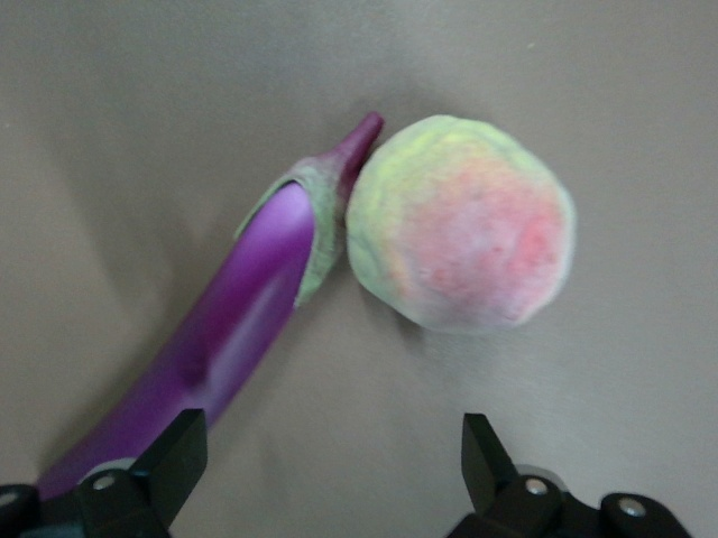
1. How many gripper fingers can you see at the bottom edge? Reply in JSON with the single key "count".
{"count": 2}
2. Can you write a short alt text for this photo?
A long purple eggplant and a round pink-and-green fruit lie side by side on a plain grey surface, with black gripper fingers below.
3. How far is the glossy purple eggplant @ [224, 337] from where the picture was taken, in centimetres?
16.6cm
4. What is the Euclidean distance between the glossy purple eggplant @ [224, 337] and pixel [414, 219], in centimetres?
8.9cm
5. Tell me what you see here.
I see a shiny purple item shaped like an eggplant touching a rounded, peach-like item in pink and pale green, both on a grey surface in front of my black gripper fingers.
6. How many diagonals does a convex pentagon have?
A convex pentagon has five diagonals.
